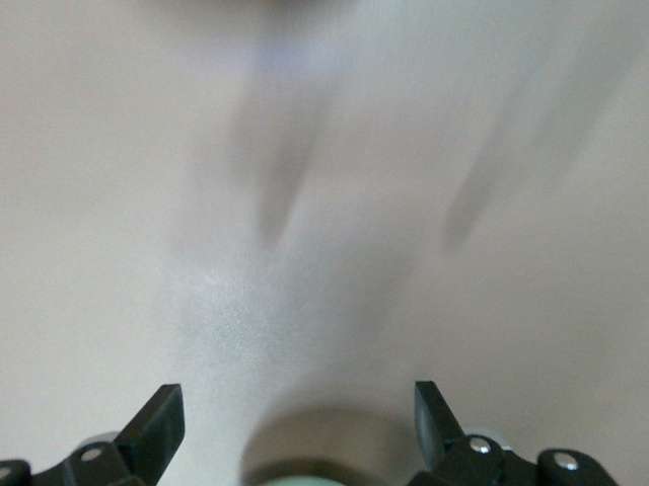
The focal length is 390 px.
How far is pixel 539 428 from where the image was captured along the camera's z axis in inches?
9.88

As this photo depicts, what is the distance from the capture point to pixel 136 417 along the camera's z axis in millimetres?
122

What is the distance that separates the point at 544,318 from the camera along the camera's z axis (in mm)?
221

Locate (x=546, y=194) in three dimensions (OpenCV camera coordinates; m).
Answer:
(0.109, -0.025, 0.195)

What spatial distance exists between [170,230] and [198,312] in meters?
0.051

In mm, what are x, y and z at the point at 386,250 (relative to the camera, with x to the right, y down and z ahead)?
(32, 3, 209)

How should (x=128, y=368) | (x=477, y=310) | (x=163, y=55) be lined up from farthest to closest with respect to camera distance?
(x=128, y=368) → (x=477, y=310) → (x=163, y=55)

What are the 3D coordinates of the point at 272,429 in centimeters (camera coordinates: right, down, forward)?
(-3.7, 12.4, 26.0)

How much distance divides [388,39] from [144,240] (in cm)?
15.9

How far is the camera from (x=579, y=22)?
0.545 feet

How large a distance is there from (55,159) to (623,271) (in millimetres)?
302

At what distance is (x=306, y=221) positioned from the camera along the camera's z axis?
205 millimetres

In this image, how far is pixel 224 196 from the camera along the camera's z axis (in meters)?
0.201

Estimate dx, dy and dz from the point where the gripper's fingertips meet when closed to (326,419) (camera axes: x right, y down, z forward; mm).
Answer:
(10, 55, 91)

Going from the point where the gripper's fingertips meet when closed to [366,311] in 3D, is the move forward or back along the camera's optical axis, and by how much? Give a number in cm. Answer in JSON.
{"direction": "forward", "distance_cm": 6.0}

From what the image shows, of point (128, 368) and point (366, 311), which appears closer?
point (366, 311)

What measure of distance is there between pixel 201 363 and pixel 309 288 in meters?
0.087

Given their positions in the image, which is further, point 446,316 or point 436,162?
point 446,316

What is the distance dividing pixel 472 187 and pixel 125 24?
0.580 feet

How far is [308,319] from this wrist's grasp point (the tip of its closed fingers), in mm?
65

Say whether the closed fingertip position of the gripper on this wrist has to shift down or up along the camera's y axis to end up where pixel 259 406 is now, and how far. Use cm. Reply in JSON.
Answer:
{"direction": "down", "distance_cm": 4.5}

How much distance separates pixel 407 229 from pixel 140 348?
176mm

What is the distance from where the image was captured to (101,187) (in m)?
0.202

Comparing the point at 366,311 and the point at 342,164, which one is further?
the point at 366,311

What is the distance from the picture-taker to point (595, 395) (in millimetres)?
239

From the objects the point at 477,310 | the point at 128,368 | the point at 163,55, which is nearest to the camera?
the point at 163,55

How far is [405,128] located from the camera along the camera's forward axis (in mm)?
185
